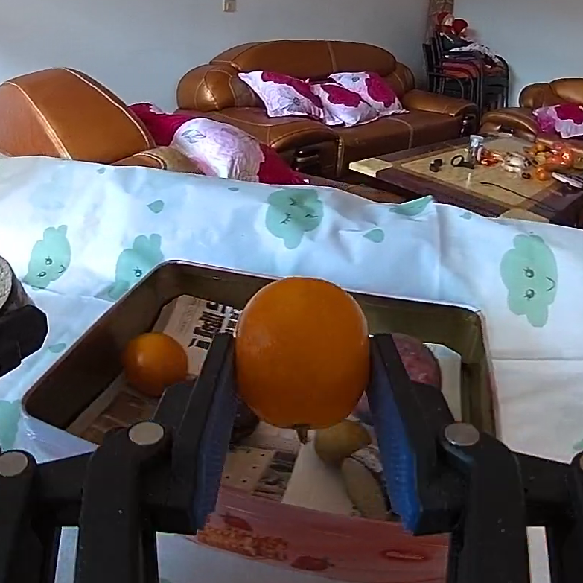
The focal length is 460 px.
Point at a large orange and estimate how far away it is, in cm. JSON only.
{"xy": [303, 362], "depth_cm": 10.1}
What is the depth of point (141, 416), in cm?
21.6
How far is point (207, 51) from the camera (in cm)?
268.8
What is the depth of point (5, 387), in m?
0.22
